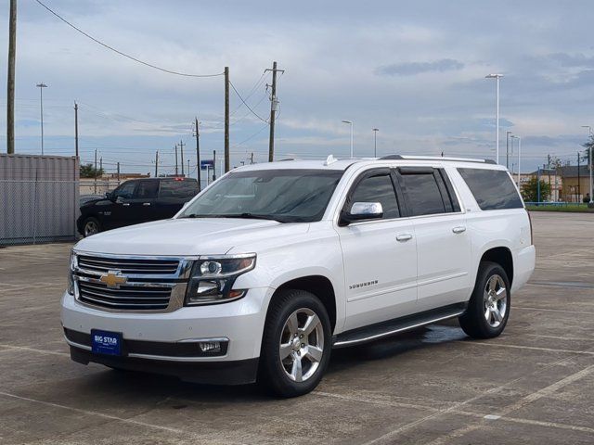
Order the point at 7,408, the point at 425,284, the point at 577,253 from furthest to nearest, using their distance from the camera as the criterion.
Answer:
the point at 577,253 > the point at 425,284 > the point at 7,408

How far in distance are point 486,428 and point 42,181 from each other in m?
22.2

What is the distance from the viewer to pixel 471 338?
30.2ft

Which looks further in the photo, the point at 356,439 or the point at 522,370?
the point at 522,370

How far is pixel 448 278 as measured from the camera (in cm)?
834

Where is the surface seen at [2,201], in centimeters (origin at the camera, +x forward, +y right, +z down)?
(2483, -845, -60)

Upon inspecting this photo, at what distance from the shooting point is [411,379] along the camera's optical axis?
7305mm

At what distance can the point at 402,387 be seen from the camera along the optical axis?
7004 millimetres

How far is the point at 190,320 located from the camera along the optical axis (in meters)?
6.09

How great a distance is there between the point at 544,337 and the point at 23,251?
17255mm

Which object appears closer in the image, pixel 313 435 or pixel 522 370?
pixel 313 435

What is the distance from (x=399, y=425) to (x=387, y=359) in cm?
236

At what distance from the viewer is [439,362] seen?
8.04 meters

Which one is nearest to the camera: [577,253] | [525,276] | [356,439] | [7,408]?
[356,439]

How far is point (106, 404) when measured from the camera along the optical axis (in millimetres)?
6629

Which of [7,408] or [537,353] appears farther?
[537,353]

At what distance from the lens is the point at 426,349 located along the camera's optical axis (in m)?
8.66

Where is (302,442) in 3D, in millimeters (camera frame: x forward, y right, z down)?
(5543, 33, 1412)

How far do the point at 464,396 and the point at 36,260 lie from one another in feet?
52.8

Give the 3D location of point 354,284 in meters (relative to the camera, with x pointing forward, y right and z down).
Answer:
(7.18, 0.47, 0.51)

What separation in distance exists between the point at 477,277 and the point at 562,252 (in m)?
14.2

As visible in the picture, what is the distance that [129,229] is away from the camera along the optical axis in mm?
7164

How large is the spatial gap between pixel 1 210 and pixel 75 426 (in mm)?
20236
